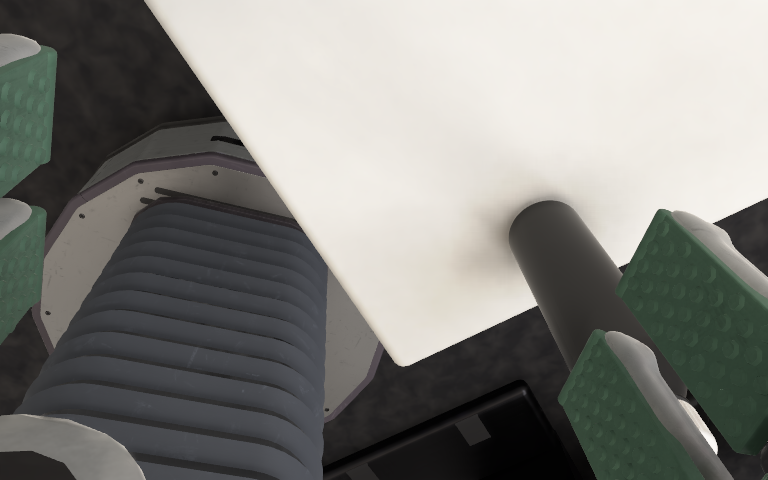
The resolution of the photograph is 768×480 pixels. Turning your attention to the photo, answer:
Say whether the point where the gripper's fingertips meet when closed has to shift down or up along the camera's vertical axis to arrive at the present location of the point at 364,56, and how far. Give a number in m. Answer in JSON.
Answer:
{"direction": "up", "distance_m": 0.093}

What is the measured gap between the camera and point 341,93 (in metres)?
0.328

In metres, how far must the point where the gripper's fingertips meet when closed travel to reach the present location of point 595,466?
0.066

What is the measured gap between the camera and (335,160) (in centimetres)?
34.5

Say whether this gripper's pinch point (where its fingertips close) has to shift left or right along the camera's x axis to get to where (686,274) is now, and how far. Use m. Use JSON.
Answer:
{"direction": "right", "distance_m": 0.061}

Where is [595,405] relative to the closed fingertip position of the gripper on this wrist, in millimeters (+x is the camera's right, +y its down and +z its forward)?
(50, 32, 5)

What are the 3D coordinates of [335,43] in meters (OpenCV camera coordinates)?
(-0.024, -0.095, 0.316)

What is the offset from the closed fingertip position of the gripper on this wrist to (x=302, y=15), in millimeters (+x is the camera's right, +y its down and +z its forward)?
(-32, -109, 180)

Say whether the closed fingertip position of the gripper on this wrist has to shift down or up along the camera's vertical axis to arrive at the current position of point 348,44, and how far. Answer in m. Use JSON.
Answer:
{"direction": "up", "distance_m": 0.097}

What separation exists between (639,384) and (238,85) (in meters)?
0.254

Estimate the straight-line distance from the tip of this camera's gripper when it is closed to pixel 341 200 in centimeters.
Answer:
22.9

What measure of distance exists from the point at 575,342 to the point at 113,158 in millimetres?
1011

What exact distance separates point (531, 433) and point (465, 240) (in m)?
1.300

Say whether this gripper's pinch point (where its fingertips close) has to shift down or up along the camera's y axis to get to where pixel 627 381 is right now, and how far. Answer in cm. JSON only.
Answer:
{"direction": "down", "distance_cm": 2.5}

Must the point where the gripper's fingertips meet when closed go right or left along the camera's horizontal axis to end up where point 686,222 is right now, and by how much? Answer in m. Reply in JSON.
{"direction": "right", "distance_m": 0.064}

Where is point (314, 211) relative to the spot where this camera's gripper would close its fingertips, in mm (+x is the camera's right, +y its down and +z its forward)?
(-31, -18, 229)

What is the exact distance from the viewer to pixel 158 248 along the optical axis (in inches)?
33.48

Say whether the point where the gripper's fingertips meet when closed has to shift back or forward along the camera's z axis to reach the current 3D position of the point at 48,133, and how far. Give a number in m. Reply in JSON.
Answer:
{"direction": "back", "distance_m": 0.018}

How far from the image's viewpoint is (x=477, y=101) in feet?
1.097

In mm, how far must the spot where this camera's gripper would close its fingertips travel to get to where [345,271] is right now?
249
